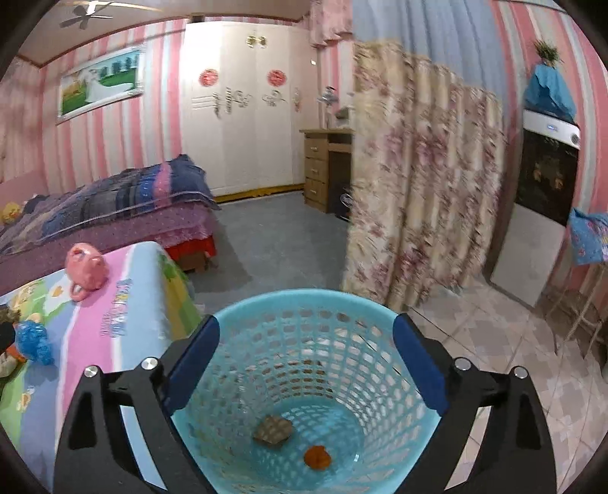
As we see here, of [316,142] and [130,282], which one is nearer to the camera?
[130,282]

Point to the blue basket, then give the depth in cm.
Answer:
(243, 315), 25.8 cm

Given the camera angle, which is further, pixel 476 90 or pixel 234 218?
pixel 234 218

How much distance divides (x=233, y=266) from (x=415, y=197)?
3.313 feet

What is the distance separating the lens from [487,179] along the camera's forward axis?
0.713 meters

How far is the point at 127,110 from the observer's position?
1827 mm

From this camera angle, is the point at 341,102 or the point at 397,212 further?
the point at 341,102

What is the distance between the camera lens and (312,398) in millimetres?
344

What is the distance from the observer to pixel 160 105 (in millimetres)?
2041

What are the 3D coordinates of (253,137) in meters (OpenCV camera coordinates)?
(-0.553, -1.203, 2.272)

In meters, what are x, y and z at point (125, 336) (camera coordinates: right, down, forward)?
(-0.224, 0.108, 0.214)

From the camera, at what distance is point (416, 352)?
0.082 meters

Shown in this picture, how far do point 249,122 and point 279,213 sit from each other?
110.0 centimetres

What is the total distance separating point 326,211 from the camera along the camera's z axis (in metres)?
2.037

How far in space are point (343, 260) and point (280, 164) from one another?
1673 millimetres

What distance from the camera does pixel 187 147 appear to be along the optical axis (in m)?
1.975

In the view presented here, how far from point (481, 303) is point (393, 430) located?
3.503 ft

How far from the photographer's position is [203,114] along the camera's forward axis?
6.286 feet
